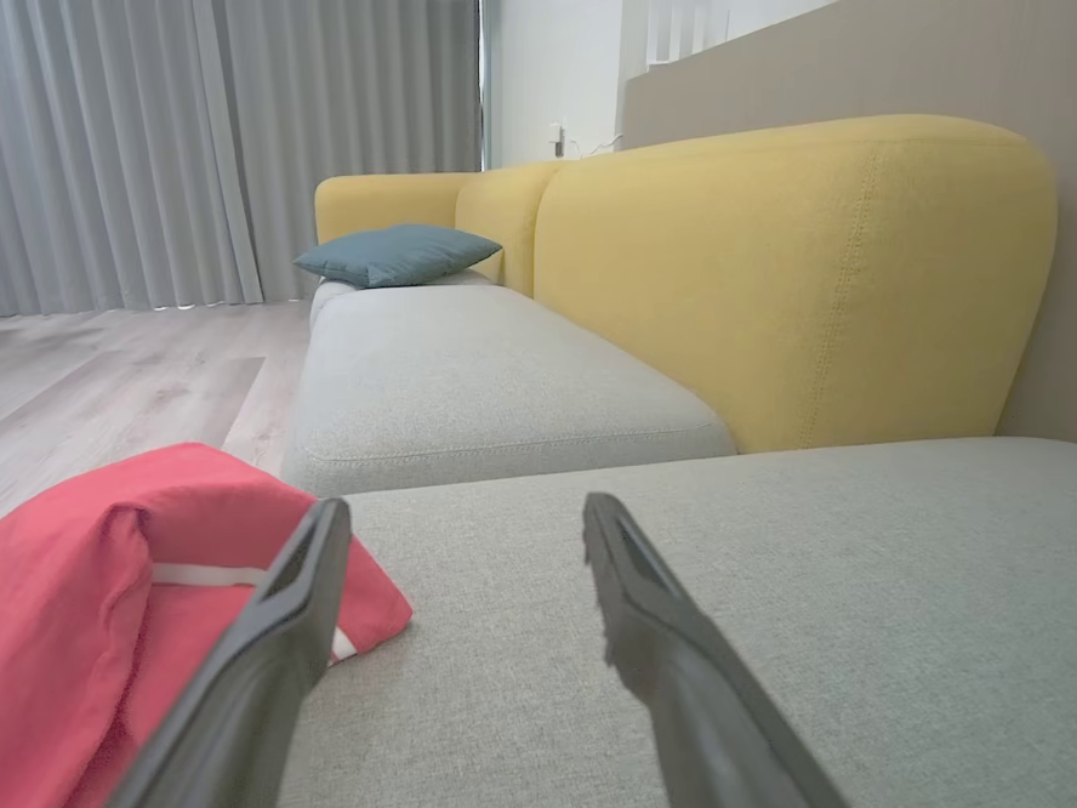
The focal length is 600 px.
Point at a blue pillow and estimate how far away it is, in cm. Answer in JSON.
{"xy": [406, 252], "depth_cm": 169.9}
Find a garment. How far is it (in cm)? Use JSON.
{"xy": [56, 647], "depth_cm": 19.4}
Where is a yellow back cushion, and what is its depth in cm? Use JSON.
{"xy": [805, 262], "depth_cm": 65.4}
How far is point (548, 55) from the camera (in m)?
2.266
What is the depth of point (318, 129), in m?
3.298
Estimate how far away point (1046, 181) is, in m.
0.612
